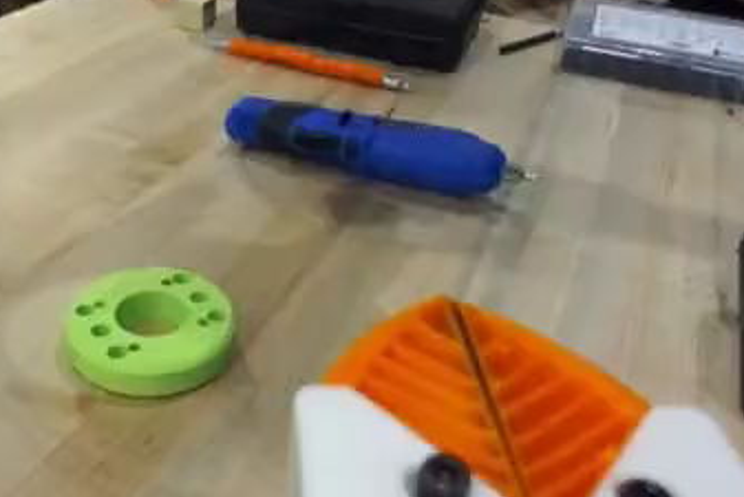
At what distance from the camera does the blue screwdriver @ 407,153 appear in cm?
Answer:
Roughly 56.2 cm.
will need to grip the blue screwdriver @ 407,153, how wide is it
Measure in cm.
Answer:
Roughly 4.4 cm.
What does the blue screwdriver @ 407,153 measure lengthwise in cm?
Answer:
Roughly 20.3 cm.
